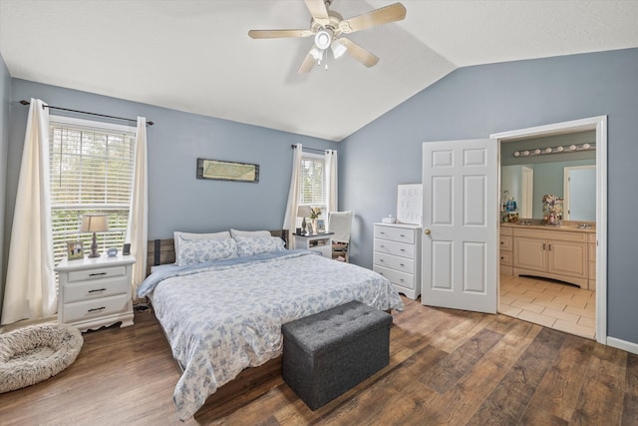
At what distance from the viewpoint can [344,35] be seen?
8.86ft

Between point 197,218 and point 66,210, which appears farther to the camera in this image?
point 197,218

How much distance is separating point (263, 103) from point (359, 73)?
1324mm

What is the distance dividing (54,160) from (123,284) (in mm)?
1553

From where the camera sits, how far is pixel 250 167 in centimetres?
414

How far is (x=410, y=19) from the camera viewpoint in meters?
2.53

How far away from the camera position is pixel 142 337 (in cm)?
259

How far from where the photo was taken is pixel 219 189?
3.89 m

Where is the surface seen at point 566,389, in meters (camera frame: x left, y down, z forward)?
(-1.79, 1.27, 1.92)

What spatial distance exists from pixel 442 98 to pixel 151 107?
388cm

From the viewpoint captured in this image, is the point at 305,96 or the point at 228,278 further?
the point at 305,96

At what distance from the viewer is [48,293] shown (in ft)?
9.00

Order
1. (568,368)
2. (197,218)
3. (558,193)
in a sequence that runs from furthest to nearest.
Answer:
(558,193) > (197,218) > (568,368)

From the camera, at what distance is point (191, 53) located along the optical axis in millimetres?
2660

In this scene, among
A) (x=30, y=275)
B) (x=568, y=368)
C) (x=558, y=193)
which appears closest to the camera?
(x=568, y=368)

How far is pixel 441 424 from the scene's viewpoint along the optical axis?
5.28 ft

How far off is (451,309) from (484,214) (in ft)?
4.11

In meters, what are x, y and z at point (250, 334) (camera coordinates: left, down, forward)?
(0.47, 0.84, 1.84)

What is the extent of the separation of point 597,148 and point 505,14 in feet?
5.12

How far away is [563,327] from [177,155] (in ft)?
16.3

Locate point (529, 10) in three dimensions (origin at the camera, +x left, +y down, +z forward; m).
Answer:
(-1.76, -1.69, 2.23)

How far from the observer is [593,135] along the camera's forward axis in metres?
4.19

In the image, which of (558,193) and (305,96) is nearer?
(305,96)
